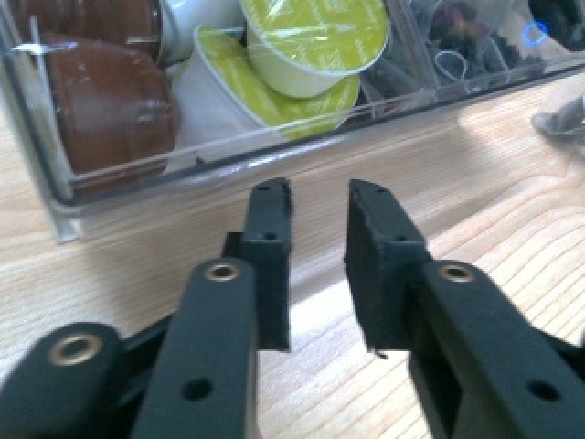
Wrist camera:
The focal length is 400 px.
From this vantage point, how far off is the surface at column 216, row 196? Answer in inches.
7.7 inches from the camera.

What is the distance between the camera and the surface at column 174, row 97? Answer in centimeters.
The depth is 12.0 centimeters.

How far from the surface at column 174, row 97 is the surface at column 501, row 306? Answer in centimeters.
About 10.3 centimeters.

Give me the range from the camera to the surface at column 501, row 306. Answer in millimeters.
Approximately 66 millimeters.

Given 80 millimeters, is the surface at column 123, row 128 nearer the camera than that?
no

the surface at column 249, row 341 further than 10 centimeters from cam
no

